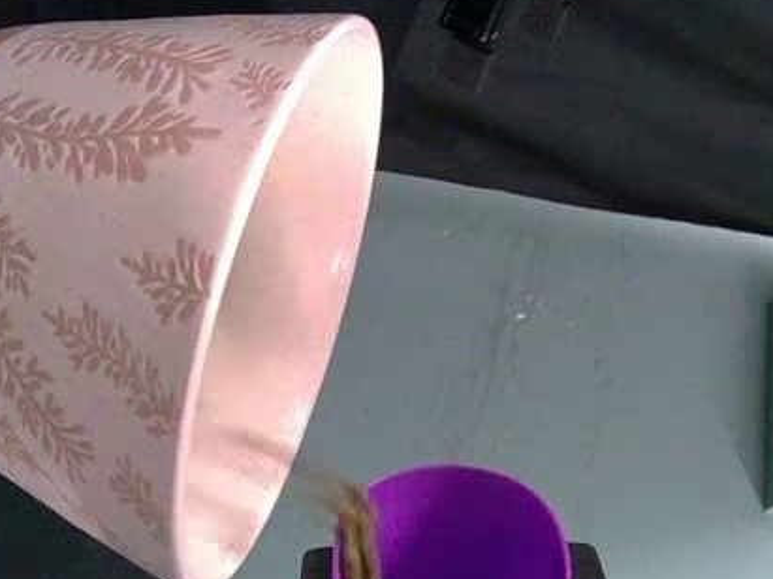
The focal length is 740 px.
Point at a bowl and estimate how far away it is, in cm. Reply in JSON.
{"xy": [81, 284], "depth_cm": 11.8}
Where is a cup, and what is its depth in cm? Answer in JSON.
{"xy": [456, 574], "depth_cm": 17.3}
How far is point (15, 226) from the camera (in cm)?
12.4
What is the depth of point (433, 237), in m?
0.909
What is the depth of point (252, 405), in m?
0.224
